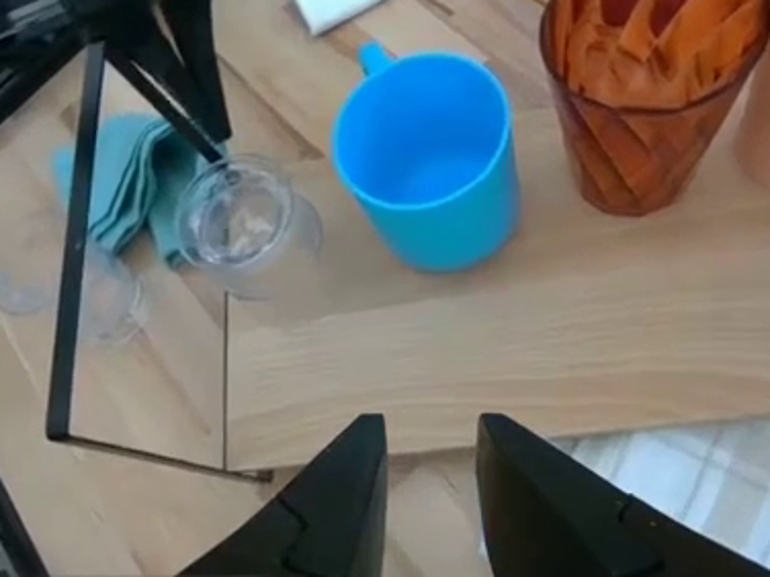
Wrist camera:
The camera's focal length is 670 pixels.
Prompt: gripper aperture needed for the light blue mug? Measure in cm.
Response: Approx. 8.7 cm.

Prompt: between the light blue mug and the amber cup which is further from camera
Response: The light blue mug.

